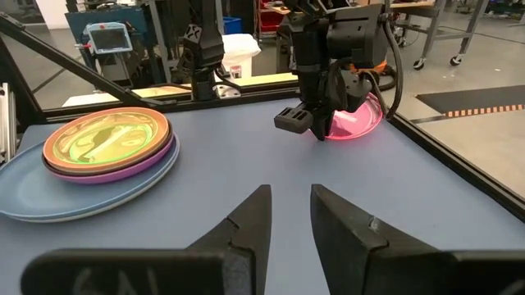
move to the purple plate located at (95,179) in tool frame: 0.245 m to the left, 0.113 m down and 0.229 m forward
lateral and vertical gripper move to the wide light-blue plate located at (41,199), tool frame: 0.317 m to the left and 0.136 m down
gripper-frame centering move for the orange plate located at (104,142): 0.271 m to the left and 0.084 m down
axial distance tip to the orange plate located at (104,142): 0.306 m
